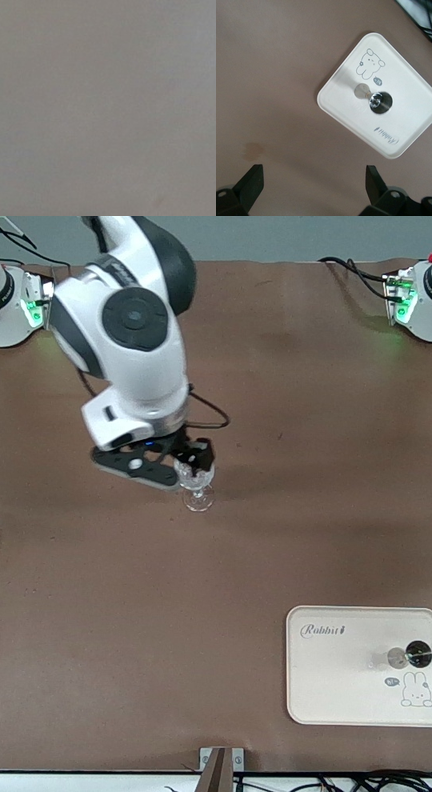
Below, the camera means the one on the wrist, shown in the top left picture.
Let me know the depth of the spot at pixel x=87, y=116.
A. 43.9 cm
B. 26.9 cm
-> A
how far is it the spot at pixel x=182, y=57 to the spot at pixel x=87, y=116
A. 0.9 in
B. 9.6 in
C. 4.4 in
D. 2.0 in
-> C
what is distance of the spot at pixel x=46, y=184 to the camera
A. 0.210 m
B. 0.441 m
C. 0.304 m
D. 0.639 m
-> B
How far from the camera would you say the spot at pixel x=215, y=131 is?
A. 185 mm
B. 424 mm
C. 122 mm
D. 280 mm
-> B
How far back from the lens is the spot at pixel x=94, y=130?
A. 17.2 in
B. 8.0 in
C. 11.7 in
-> A
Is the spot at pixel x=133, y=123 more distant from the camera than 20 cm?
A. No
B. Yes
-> B
